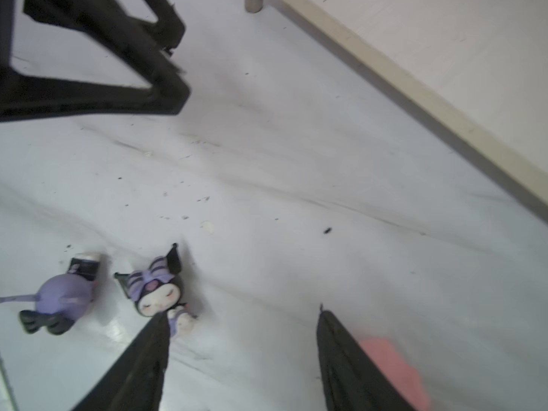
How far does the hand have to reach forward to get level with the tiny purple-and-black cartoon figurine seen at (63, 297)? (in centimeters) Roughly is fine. 6 cm.
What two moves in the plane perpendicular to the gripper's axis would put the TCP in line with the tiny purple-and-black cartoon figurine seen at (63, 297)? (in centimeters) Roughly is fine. Left by 12 cm and down by 6 cm.
